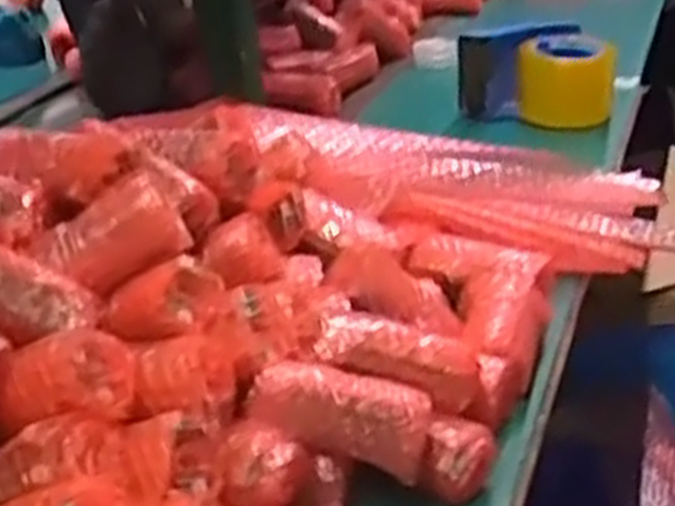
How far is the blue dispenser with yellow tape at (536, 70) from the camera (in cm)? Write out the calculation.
Opposite edges: (458, 76), (616, 76)
Real span ≈ 17.5 cm
Span in pixels = 616 - 458 = 158 px
Focal length ≈ 1090 px
Depth = focal length * real span / span in pixels = 1090 * 17.5 / 158 = 120.7 cm
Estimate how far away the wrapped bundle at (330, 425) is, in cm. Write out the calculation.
Opposite edges: (256, 376), (427, 443)
Real span ≈ 10.2 cm
Span in pixels = sqrt((427 - 256)^2 + (443 - 376)^2) = 184 px
Depth = focal length * real span / span in pixels = 1090 * 10.2 / 184 = 60.4 cm
